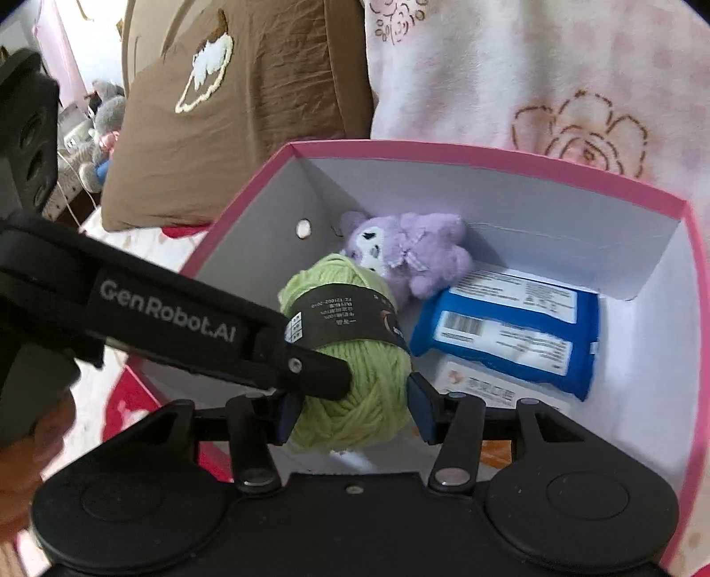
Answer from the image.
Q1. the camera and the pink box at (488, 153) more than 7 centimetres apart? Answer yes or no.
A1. yes

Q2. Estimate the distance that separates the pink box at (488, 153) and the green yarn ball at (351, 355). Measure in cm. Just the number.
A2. 13.3

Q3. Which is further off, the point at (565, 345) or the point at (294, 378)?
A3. point at (565, 345)

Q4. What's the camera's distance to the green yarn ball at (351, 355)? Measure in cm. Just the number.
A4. 13.2

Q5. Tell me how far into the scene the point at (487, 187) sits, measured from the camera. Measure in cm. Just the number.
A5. 18.1

